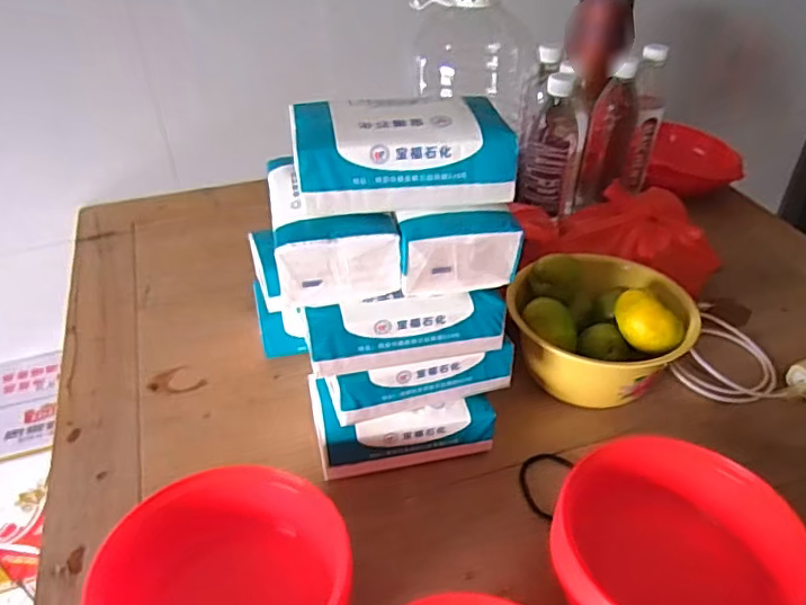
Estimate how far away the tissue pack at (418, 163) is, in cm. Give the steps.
Opposite edges: (293, 160), (518, 148)
True span ≈ 16.8 cm
Span in the image = √((518 - 293)² + (160 - 148)²) = 225 px
Focal length ≈ 640 px
Depth = focal length · true span / span in the image = 640 · 16.8 / 225 = 47.8 cm
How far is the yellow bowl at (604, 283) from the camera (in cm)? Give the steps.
Opposite edges: (507, 312), (700, 312)
True span ≈ 20.1 cm
Span in the image = 700 - 507 = 193 px
Depth = focal length · true span / span in the image = 640 · 20.1 / 193 = 66.7 cm
